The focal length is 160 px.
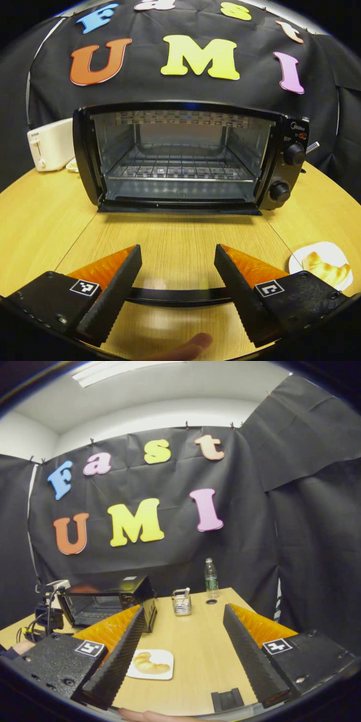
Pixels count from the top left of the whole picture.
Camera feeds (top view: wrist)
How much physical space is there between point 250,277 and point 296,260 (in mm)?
146

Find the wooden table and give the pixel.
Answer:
[28, 226]

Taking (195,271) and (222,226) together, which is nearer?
(195,271)

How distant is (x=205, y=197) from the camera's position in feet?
0.85

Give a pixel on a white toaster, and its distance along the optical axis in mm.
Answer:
(50, 144), 342 mm

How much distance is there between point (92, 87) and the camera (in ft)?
1.68

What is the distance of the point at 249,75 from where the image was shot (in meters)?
0.52

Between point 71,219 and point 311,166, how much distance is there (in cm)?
81.3

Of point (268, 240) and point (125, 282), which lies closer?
point (125, 282)

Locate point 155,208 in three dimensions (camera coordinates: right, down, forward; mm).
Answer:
(-39, 49, 239)

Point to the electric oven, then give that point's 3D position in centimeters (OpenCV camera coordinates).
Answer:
[188,155], at (2.1, -7.1, 39.7)

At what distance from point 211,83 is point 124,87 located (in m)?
0.37

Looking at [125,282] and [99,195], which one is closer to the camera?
[125,282]

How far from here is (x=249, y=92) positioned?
0.56 meters

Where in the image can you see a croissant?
[326,270]

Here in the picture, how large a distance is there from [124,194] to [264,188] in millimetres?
229

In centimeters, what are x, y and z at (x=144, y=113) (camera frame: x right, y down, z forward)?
(-4.5, -9.6, 18.0)

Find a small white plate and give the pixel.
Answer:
[331, 249]

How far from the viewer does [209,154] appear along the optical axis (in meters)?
0.40

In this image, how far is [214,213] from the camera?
25.1 cm

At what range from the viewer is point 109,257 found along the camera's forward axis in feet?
0.36

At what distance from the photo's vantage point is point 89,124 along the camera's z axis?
17.5 centimetres
